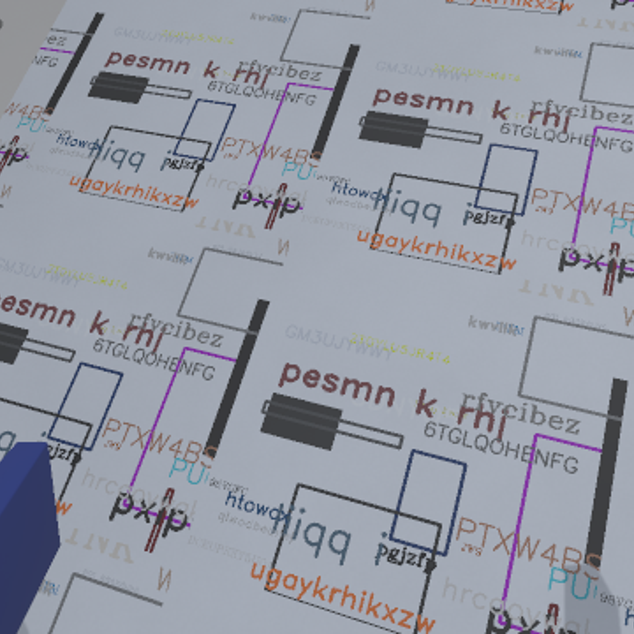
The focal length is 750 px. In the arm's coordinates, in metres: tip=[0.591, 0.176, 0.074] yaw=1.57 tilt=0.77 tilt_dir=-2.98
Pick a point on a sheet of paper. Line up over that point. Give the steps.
Sheet of paper: pixel (319, 317)
Spot straight below the gripper: (367, 525)
Gap right in the picture ≈ -0.009 m
Gap up in the picture ≈ 0.052 m
Picture right, in the arm's axes = (cos(yaw), sin(yaw)) = (cos(1.57), sin(1.57)) = (0.001, 1.000)
Picture up, in the arm's axes = (-sin(yaw), cos(yaw)) = (-1.000, 0.001)
Move = gap right × picture right + gap up × picture up = -0.009 × (0.001, 1.000) + 0.052 × (-1.000, 0.001) = (-0.052, -0.009) m
New position = tip + move = (0.591, 0.176) + (-0.052, -0.009) = (0.539, 0.167) m
Length of the move = √((-0.052)² + (-0.009)²) = 0.053 m
Lined up before moving (within 0.02 m)? 0.053 ≥ 0.02, so no
